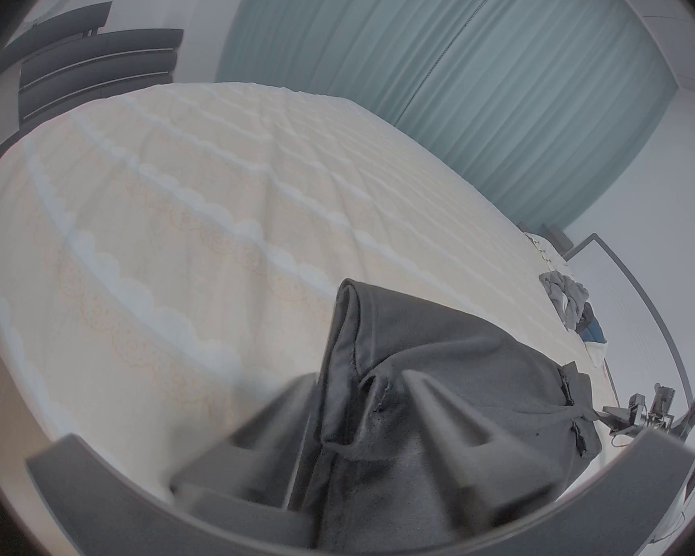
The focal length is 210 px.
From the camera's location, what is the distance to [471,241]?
14.49 inches

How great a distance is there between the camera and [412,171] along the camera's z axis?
465mm

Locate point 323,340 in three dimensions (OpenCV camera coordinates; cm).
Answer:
(-1.4, 3.7, 12.0)

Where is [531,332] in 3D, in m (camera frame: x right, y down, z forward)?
(0.315, 0.098, 0.278)

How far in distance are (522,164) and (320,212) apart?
175.3 centimetres

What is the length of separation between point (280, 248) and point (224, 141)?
165 mm

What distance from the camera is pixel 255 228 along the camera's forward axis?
142 millimetres

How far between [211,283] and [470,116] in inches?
65.59

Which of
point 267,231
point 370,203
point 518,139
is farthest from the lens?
point 518,139

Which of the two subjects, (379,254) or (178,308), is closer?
(178,308)

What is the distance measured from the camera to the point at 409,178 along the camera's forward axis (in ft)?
1.313

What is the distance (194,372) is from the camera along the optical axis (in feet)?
0.260

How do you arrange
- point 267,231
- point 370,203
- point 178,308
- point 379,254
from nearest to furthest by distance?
point 178,308 < point 267,231 < point 379,254 < point 370,203

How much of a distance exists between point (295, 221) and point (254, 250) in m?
0.049

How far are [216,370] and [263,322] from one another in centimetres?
3.5

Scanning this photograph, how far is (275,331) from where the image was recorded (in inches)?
4.37

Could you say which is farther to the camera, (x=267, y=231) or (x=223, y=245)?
(x=267, y=231)

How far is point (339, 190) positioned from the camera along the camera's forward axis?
0.230 m

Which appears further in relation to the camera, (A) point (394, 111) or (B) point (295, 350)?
(A) point (394, 111)

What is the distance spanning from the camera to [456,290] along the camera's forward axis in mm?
228

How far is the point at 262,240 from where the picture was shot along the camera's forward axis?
13.9 centimetres

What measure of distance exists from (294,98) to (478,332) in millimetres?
686

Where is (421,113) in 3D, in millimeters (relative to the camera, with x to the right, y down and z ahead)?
(483, -1102, 1113)
